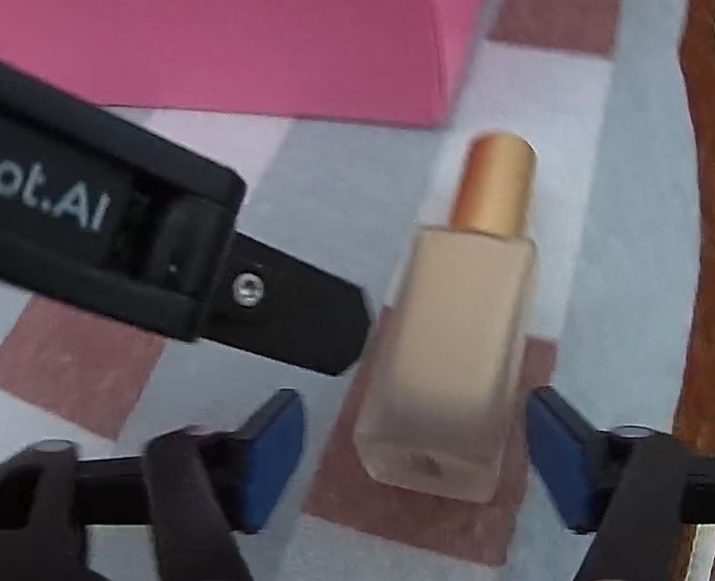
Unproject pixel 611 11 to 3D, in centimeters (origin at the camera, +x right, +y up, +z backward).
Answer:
(11.3, 12.5, -26.7)

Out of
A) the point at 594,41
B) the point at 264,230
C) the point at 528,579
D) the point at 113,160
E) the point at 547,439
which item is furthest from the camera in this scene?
the point at 594,41

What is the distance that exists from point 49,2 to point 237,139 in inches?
3.91

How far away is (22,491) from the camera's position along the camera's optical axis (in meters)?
0.08

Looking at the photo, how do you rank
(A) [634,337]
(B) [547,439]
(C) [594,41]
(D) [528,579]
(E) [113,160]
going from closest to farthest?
1. (E) [113,160]
2. (B) [547,439]
3. (D) [528,579]
4. (A) [634,337]
5. (C) [594,41]

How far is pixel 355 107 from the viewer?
0.793 ft

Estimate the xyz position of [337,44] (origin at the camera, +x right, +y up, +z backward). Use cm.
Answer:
(-0.8, 8.3, -21.7)

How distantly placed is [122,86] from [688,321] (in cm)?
23.9

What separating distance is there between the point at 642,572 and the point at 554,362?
0.416ft

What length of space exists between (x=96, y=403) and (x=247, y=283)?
0.13 m

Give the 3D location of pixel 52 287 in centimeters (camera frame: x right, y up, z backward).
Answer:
(-3.5, 0.0, -7.2)

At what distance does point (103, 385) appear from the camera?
0.670ft

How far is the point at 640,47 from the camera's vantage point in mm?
251

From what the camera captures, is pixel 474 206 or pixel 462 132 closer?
pixel 474 206

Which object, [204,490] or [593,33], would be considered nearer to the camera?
[204,490]

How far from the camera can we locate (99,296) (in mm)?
76

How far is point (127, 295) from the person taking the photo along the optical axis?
0.08 meters

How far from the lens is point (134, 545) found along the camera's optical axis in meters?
0.17

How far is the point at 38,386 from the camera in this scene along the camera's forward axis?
208 mm

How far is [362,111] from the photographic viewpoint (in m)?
0.24

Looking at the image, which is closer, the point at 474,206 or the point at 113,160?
the point at 113,160

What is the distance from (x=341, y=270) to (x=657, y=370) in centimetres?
10.1

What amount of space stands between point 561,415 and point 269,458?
0.163 ft
